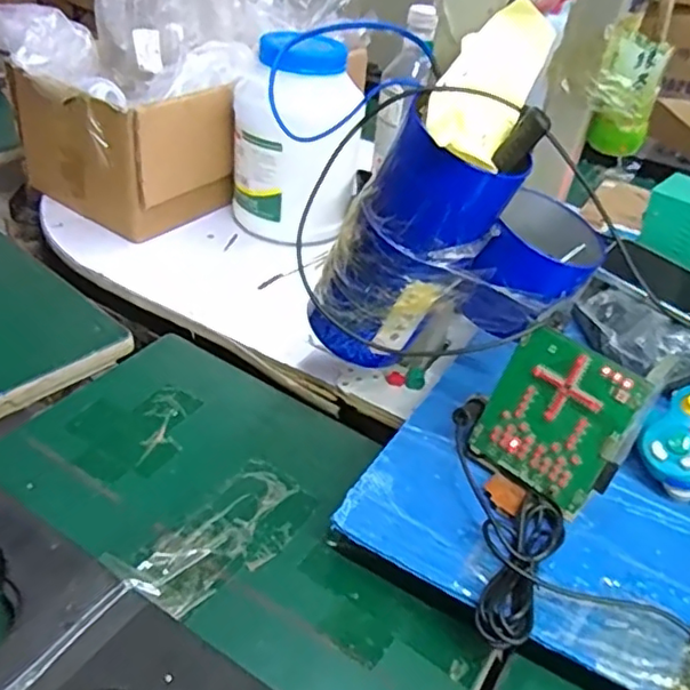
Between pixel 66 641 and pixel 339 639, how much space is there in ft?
0.535

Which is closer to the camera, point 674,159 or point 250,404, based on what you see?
point 250,404

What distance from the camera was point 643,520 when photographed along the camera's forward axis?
479mm

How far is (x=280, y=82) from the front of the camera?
684mm

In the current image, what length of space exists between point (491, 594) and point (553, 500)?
0.089m

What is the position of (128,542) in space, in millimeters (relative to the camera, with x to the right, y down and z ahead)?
(-152, 138, 467)

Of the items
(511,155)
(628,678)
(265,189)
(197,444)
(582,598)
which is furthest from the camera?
(265,189)

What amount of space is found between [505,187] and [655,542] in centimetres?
26.7

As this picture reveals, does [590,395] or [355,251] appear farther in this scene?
[355,251]

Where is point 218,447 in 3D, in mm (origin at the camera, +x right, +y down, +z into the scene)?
(-103, 84, 543)

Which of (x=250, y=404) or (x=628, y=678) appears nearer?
(x=628, y=678)

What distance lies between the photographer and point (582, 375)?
0.441 m

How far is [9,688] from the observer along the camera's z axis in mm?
349

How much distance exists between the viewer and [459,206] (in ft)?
1.472

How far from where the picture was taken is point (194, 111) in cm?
73.1

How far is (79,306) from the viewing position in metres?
0.673

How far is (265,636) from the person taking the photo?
421mm

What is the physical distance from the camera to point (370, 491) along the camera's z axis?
0.472 meters

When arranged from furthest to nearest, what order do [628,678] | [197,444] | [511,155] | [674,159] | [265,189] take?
[674,159] → [265,189] → [197,444] → [511,155] → [628,678]

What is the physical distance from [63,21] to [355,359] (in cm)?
50.8

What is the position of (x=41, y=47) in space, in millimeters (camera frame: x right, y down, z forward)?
(-331, -325, 725)

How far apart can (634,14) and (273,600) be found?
757mm

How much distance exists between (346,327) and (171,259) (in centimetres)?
32.1
